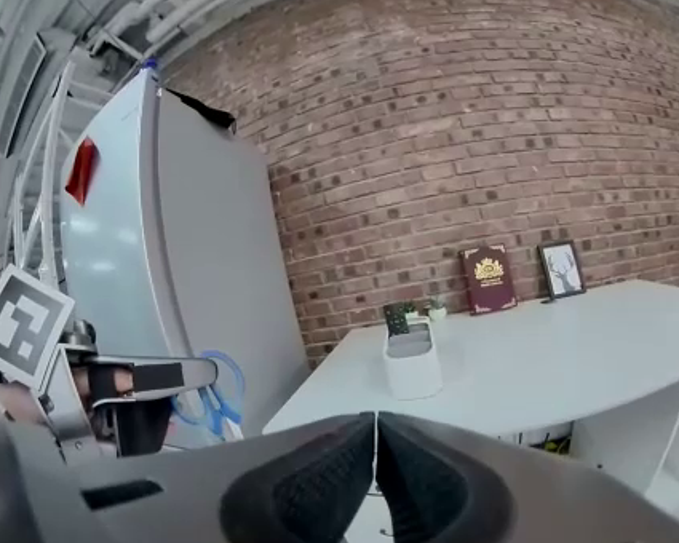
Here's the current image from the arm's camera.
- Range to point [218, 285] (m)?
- Point [218, 285] sits about 0.591 m away.
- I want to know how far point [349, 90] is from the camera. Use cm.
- That's 89.5 cm.
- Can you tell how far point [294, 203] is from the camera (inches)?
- Maybe 39.1 in.
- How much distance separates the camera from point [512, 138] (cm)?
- Looks like 71.8 cm.
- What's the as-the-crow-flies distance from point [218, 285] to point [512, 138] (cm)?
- It's about 109.6 cm.
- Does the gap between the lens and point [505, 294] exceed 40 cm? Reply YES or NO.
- YES.
